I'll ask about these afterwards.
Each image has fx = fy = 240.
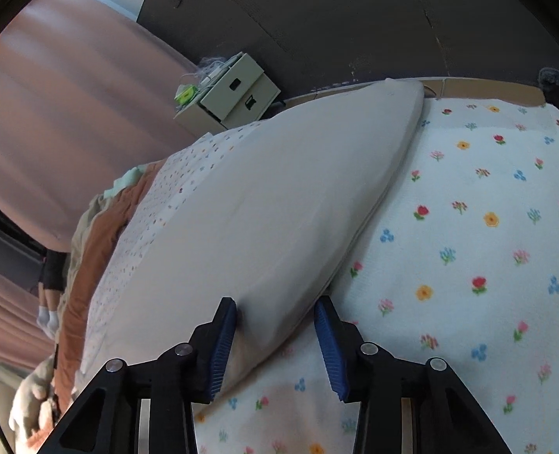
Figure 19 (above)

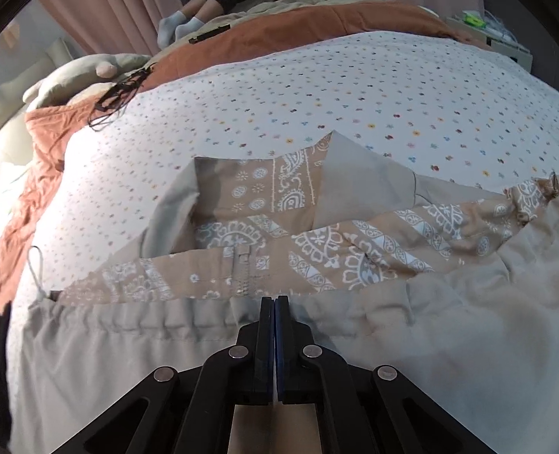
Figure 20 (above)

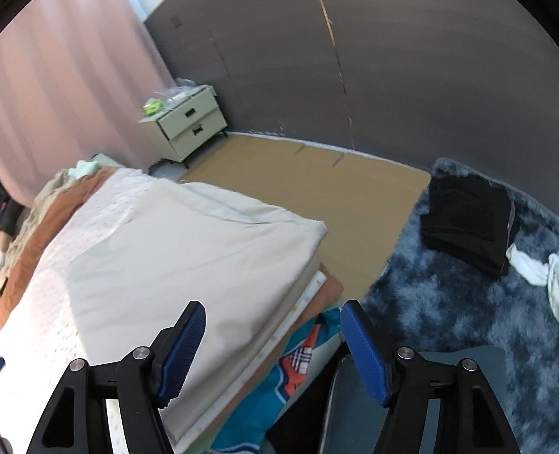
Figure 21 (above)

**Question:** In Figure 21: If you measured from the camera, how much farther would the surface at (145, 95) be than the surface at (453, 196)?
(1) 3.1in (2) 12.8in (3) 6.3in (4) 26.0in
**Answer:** 4

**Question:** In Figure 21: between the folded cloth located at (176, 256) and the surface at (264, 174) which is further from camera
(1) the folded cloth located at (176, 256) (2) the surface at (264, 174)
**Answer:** 2

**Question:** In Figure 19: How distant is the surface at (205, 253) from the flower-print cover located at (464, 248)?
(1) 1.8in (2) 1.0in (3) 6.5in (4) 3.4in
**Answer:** 3

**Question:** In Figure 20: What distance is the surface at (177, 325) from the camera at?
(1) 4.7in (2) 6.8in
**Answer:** 1

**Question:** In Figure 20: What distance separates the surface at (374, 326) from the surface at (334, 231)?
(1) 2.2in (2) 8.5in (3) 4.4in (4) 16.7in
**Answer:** 1

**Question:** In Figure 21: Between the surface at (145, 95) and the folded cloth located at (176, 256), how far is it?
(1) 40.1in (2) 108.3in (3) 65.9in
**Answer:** 3

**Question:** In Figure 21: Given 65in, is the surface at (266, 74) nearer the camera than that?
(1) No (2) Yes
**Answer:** 2

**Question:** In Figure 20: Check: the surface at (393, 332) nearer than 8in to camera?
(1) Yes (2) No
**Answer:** 1

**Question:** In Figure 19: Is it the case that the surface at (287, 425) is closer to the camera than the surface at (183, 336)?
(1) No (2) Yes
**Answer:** 2

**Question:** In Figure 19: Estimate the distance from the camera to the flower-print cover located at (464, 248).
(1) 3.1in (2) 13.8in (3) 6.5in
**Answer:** 1

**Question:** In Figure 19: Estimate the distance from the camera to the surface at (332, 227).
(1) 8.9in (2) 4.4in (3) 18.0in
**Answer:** 2

